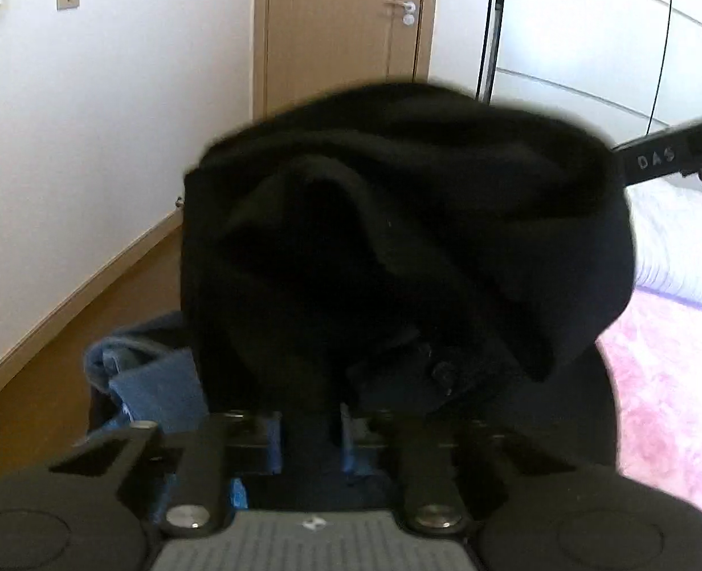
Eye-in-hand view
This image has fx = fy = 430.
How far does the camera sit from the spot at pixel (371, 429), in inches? about 4.1 in
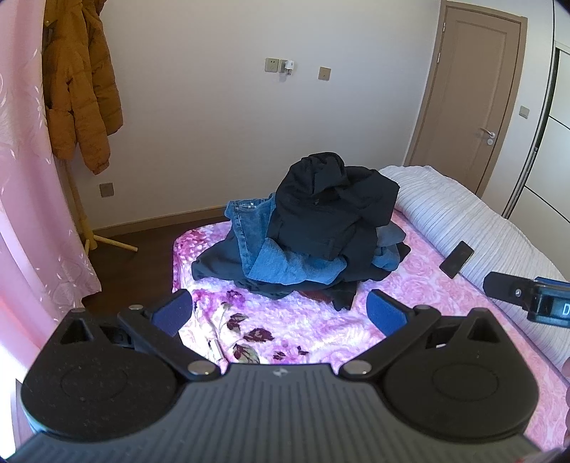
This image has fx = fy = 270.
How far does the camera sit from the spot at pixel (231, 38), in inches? about 45.9 in
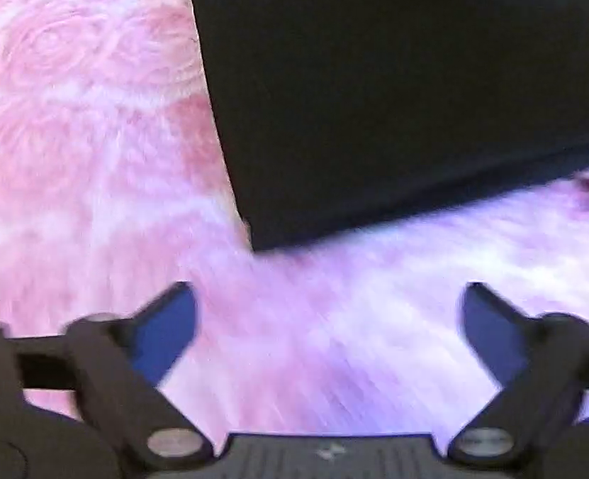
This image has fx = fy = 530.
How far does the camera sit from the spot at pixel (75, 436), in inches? about 2.5 in
